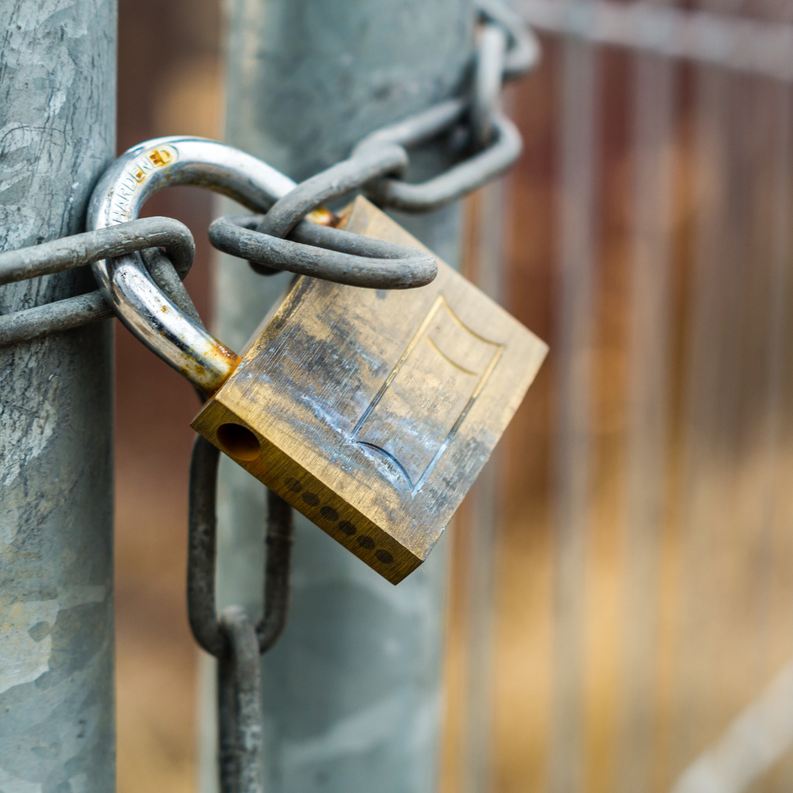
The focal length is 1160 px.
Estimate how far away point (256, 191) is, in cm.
20.1
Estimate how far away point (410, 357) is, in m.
0.208
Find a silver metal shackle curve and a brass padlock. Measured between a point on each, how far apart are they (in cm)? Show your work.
Silver metal shackle curve: pixel (132, 268), depth: about 18.1 cm
Brass padlock: pixel (333, 369), depth: about 19.9 cm
Offset across the image: about 3.4 cm
Depth offset = 19.9 - 18.1 = 1.8 cm
Total distance = sqrt(offset across the image^2 + depth offset^2) = sqrt(3.4^2 + 1.8^2) = 3.8 cm
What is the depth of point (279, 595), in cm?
22.2
